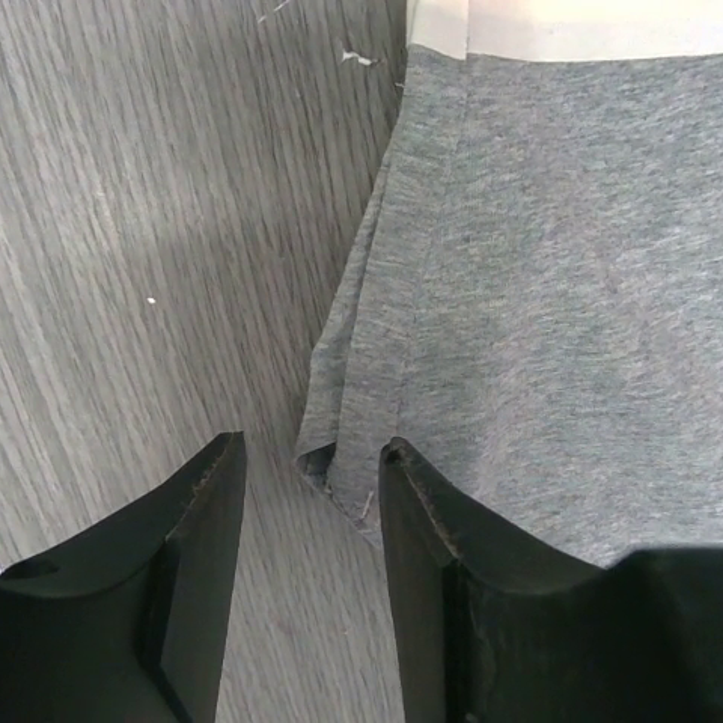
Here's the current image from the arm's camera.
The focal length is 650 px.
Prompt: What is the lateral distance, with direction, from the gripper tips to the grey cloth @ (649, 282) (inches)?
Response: Just about 3.4 inches to the right.

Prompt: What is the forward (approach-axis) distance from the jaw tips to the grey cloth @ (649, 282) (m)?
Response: About 0.040 metres along the axis.

